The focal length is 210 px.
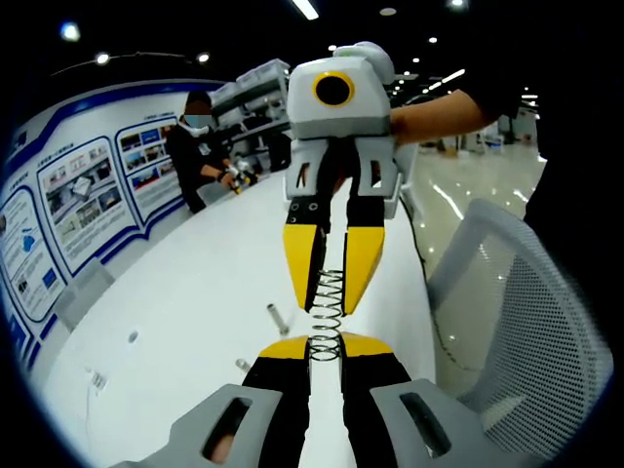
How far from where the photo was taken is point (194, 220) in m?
1.03

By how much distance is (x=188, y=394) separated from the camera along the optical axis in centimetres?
19.8

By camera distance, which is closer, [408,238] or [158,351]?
[158,351]

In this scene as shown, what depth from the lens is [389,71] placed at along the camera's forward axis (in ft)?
0.38

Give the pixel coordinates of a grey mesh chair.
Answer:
(526, 323)

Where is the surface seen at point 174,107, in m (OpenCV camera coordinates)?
(-1.871, -1.698, 1.777)

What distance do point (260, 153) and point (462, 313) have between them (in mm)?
2560

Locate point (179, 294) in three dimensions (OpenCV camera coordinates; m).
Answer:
(-0.355, 0.144, 0.430)

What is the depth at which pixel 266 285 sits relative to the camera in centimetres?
40.5

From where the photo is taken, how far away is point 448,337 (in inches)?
9.34

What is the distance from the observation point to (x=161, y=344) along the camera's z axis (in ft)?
0.94

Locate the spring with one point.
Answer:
(327, 327)

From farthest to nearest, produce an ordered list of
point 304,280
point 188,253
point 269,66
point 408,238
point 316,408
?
point 269,66, point 188,253, point 408,238, point 316,408, point 304,280

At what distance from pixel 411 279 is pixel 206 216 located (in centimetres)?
105.2

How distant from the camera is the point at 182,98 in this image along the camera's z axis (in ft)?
6.15

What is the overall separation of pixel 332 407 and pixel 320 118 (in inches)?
11.16

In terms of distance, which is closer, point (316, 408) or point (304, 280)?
point (304, 280)

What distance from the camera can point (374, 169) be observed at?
0.13m

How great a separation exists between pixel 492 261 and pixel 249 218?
0.78 meters
